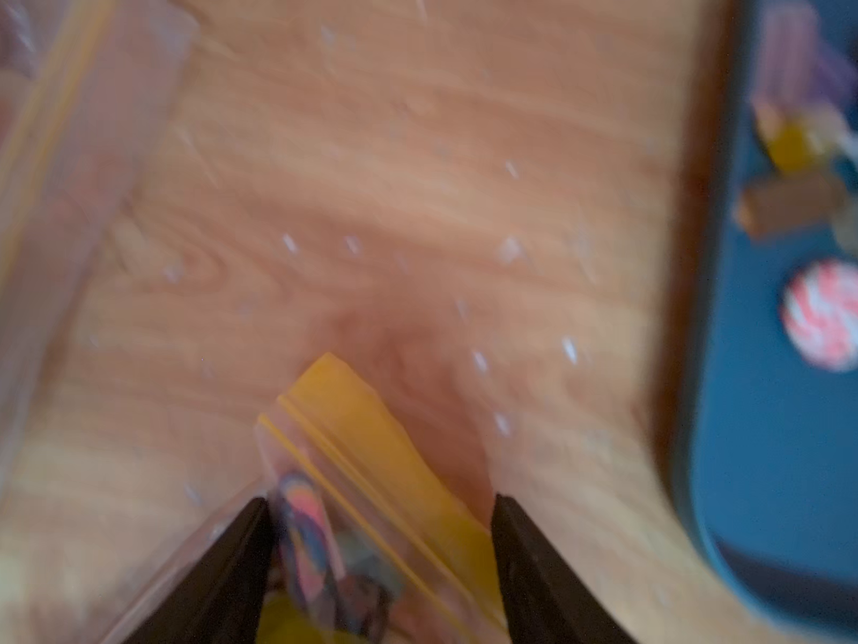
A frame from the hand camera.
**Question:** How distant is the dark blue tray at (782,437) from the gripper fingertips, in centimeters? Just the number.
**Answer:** 11.7

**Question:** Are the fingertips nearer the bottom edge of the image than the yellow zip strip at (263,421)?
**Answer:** yes

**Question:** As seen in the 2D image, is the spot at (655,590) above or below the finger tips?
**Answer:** below

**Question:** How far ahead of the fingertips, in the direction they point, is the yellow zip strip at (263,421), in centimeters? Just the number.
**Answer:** 1.3

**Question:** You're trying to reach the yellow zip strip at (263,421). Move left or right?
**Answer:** left

